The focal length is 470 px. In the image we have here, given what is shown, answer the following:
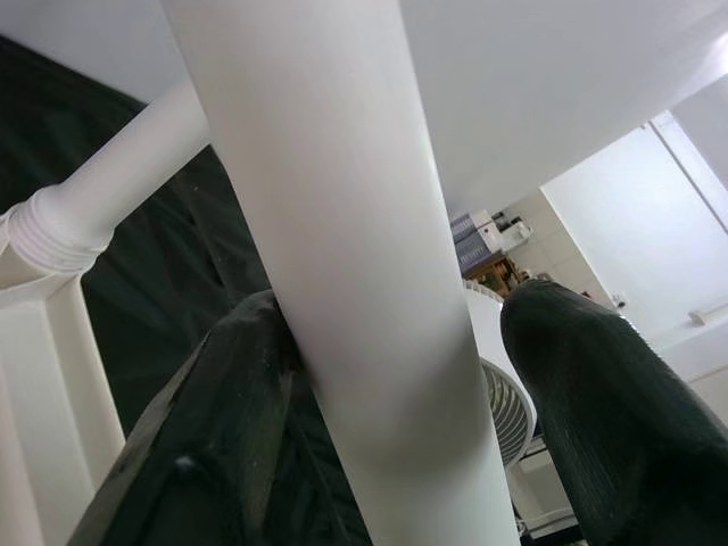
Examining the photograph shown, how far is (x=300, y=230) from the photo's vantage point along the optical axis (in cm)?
7.4

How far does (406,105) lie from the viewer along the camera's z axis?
0.236 ft

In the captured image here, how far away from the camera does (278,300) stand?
3.30 inches

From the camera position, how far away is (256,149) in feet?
0.227

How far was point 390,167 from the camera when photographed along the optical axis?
72 mm

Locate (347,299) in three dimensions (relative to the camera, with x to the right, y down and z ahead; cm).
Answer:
(-0.3, 0.5, 7.6)

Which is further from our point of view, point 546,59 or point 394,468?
point 546,59

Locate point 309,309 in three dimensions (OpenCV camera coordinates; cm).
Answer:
(-1.0, 0.7, 7.8)

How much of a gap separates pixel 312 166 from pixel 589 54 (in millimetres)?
1010

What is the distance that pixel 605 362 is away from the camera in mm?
65

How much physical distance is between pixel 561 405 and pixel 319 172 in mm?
52

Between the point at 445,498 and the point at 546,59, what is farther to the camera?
the point at 546,59

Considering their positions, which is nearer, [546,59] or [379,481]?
[379,481]

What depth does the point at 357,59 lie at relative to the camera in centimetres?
6.7

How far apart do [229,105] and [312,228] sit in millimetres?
22

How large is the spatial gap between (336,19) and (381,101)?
0.042 feet

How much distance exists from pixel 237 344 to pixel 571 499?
0.191 ft

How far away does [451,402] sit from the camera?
8.3 centimetres

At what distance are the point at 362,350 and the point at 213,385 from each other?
0.026 m

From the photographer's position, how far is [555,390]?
7.4 cm

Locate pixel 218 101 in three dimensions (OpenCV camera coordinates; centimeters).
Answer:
(-2.2, -2.5, 6.8)
